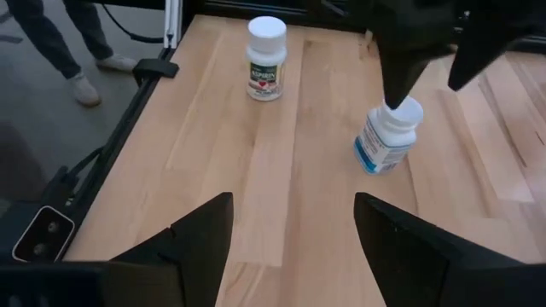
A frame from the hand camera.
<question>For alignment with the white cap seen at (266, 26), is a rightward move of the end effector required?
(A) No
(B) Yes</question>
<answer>(A) No</answer>
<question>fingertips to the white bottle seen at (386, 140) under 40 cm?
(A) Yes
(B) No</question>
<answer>(A) Yes</answer>
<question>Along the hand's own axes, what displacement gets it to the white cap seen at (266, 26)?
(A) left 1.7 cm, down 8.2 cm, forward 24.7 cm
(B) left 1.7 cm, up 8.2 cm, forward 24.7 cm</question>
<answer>(B) left 1.7 cm, up 8.2 cm, forward 24.7 cm</answer>
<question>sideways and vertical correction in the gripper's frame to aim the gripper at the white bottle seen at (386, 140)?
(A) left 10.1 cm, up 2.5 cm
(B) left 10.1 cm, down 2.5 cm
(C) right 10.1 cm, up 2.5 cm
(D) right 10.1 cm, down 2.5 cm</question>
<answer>(D) right 10.1 cm, down 2.5 cm</answer>
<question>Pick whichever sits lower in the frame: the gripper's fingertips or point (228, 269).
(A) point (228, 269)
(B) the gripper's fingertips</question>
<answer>(A) point (228, 269)</answer>
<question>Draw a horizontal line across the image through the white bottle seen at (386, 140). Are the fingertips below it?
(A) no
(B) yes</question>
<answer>(B) yes</answer>
